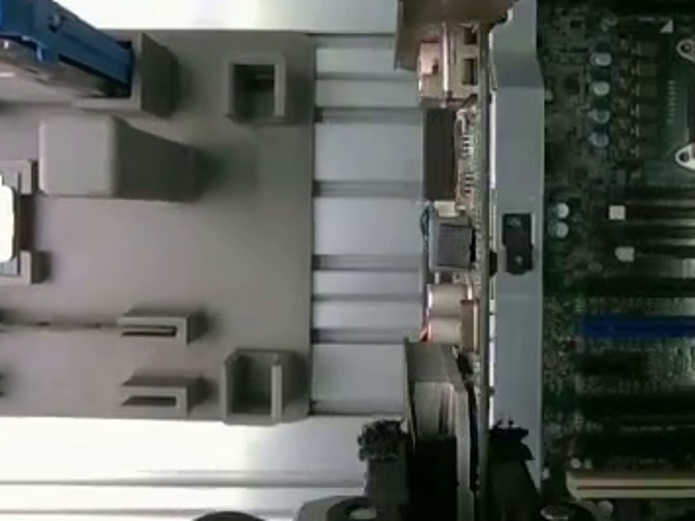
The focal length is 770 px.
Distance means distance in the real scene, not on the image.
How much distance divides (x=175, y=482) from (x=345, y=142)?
0.21 m

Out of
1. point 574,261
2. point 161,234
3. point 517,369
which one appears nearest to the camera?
point 517,369

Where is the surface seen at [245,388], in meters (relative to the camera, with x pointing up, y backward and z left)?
(-0.066, -0.404, 0.052)

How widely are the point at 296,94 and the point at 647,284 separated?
210 millimetres

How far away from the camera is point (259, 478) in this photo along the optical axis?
1.412ft

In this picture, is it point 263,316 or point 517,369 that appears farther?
point 263,316

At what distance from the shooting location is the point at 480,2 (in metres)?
0.13

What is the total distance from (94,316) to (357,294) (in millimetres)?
141

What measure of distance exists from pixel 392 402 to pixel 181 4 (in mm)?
244

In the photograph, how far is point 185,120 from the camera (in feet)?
1.37

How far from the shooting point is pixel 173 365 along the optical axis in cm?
42.3

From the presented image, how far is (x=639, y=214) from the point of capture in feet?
1.27

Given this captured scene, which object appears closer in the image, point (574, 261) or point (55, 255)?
point (574, 261)

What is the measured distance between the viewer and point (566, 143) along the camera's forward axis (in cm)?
39.0

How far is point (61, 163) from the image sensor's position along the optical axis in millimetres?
279

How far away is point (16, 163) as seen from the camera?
41.2 cm

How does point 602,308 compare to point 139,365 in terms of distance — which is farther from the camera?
point 139,365

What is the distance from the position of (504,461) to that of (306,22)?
1.062 ft

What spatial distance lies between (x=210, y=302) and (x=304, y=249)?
5.8cm

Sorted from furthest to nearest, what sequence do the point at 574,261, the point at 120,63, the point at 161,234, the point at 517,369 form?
the point at 161,234
the point at 574,261
the point at 120,63
the point at 517,369

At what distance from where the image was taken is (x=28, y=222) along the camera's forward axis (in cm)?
42.3

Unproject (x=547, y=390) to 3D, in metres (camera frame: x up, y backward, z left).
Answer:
(-0.068, -0.401, -0.105)

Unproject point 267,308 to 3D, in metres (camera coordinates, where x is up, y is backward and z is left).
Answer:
(-0.026, -0.421, 0.043)
